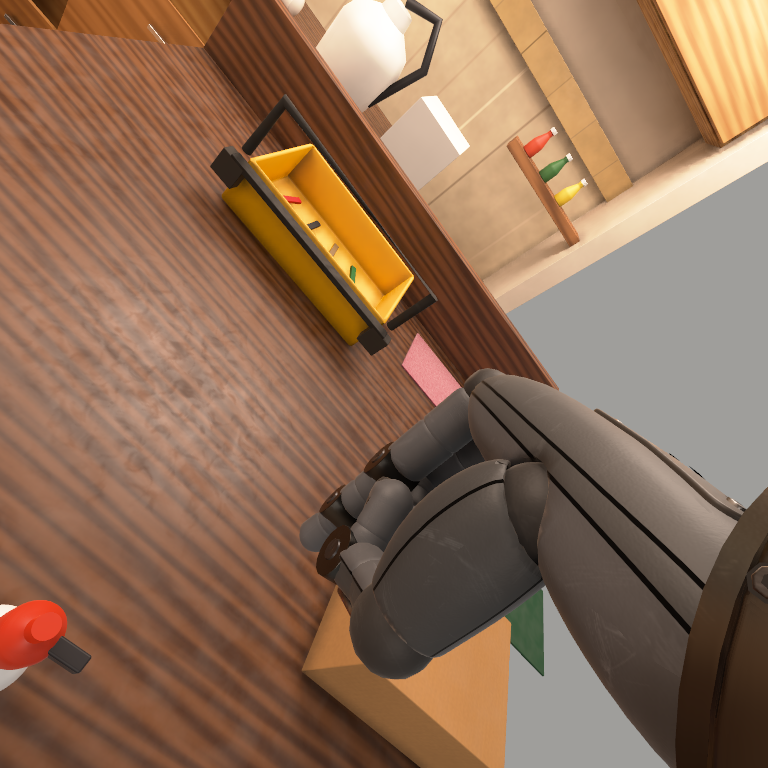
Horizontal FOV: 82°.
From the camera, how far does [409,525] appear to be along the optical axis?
8.5 cm

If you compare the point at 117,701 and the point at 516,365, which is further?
the point at 516,365

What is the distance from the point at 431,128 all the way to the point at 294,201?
0.772m

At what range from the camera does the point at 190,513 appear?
26.28 inches

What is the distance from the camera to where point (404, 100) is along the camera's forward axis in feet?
7.548

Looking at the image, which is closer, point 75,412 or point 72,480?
point 72,480

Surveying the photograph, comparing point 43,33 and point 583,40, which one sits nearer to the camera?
point 43,33

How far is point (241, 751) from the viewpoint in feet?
1.908

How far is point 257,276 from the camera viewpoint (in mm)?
1020

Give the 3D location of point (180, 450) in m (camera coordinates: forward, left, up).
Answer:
(0.699, 0.324, -0.106)

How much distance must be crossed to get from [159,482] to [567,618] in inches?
27.53

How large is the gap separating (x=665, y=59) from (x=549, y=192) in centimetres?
66.9

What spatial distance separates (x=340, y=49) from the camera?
62.76 inches

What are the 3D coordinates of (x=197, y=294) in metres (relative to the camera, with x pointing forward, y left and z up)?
(0.863, 0.367, 0.176)

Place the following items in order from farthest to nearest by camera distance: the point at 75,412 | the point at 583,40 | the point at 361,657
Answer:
the point at 583,40 > the point at 75,412 > the point at 361,657

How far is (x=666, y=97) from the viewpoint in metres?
2.008

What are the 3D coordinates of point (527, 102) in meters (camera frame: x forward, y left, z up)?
(2.161, -0.706, 1.385)

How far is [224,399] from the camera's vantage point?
803 mm

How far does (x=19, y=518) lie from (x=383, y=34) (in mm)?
1800

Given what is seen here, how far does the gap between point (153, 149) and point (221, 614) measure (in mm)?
932

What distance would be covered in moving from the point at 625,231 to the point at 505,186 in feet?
2.408

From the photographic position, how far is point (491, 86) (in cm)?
216.6

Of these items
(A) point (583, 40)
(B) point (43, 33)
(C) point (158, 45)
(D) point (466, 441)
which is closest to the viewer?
(D) point (466, 441)
